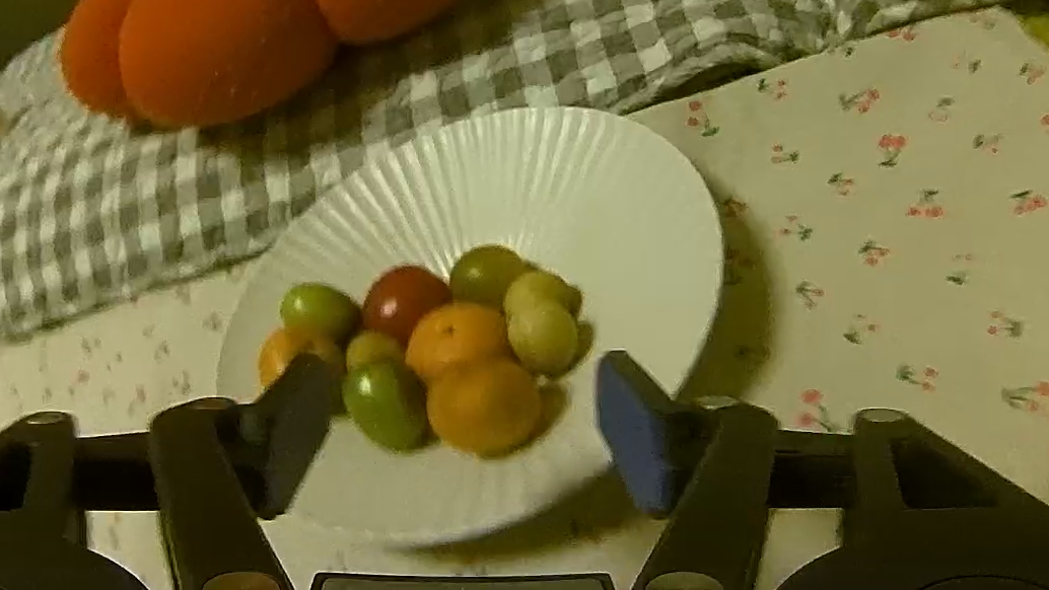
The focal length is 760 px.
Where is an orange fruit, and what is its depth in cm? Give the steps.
Location: (461, 330)
Edge pixels: (406, 356), (503, 318)
Size in pixels = sqrt((503 - 406)**2 + (356 - 318)**2) = 104 px
Physical size ~ 3.9 cm
Depth = focal length * physical size / size in pixels = 760 * 3.9 / 104 = 28.5 cm
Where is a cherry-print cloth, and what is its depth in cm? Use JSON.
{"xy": [951, 244], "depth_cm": 24.6}
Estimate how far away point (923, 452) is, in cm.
7.5
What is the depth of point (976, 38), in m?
0.294
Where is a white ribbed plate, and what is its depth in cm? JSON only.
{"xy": [596, 198], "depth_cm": 31.7}
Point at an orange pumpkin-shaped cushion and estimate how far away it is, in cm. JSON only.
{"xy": [223, 33], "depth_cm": 37.6}
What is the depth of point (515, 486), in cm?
22.2
